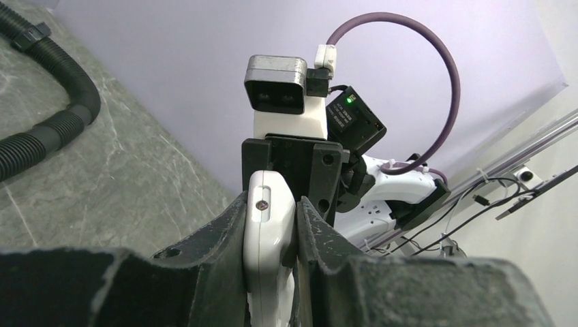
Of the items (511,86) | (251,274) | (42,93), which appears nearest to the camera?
(251,274)

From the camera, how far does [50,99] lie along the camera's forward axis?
52.1 centimetres

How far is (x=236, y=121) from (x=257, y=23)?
24.4 cm

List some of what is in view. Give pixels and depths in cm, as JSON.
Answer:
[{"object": "remote", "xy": [268, 235], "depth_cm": 10.9}]

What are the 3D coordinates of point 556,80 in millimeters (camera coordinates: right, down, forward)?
(710, -226, 770)

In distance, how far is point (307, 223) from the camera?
0.359 feet

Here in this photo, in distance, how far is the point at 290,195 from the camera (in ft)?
0.416

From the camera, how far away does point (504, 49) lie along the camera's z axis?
72.8cm

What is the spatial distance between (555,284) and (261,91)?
138.3 cm

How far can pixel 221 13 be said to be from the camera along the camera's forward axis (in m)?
0.694

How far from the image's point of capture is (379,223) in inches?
20.80

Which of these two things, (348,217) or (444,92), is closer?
(348,217)

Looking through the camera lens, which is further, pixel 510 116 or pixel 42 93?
pixel 510 116

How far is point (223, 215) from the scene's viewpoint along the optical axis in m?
0.112

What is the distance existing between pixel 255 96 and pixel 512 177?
0.780 metres

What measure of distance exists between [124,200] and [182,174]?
0.189 meters

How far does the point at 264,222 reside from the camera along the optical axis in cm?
11.2

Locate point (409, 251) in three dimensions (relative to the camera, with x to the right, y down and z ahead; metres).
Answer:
(0.347, 0.248, 0.840)
